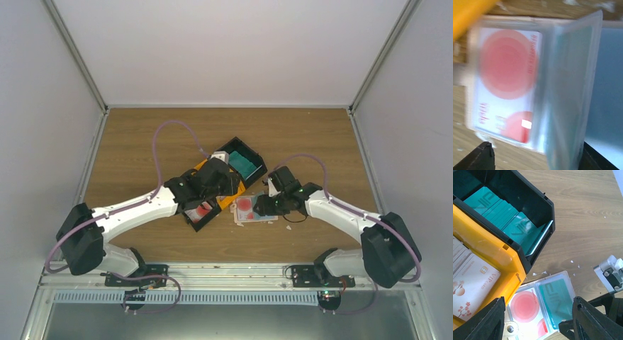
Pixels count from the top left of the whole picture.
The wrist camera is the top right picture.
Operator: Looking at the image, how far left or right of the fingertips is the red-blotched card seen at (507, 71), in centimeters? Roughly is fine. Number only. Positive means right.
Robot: -2
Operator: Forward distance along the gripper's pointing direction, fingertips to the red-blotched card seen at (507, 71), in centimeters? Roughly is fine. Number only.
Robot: 7
